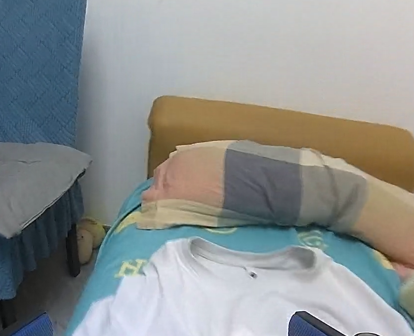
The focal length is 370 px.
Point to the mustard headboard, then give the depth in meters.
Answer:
(281, 128), 1.018 meters

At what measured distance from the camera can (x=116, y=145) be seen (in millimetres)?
1204

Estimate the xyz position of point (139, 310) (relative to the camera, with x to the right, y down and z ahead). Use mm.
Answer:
(-87, 183, 445)

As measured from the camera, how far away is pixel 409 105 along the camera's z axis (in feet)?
3.521

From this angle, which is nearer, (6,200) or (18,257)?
(6,200)

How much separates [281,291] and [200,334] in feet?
0.557

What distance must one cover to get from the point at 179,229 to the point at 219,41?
0.654 metres

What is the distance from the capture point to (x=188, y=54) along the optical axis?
1.104 metres

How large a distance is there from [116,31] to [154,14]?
13.3 cm

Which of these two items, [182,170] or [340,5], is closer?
[182,170]

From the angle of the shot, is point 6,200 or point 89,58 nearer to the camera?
point 6,200

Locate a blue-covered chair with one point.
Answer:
[19,118]

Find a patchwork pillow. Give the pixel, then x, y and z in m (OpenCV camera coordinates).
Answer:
(281, 190), at (0.151, 0.042, 0.732)

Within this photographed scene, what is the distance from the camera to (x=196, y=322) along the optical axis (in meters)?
0.437

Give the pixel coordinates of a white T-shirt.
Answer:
[208, 316]

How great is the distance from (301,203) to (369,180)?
183mm

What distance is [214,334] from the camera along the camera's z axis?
1.360ft

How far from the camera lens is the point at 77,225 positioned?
116.4cm

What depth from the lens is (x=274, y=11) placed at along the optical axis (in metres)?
1.044

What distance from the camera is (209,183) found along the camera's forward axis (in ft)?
2.376

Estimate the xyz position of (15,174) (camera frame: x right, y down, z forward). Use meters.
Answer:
(-0.447, 0.005, 0.784)

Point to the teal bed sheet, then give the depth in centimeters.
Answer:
(114, 262), 58.4 centimeters
